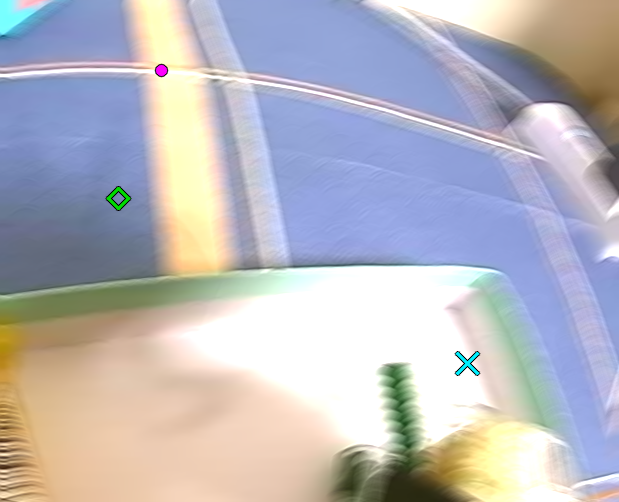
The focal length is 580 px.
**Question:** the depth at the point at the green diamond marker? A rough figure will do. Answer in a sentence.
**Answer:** The point at the green diamond marker sits about 23 cm away.

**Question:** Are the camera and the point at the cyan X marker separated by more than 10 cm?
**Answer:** Yes

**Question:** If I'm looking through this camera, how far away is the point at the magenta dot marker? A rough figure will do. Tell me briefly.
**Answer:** About 29 cm.

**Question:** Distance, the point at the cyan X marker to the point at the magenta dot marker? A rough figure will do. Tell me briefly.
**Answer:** 21 cm

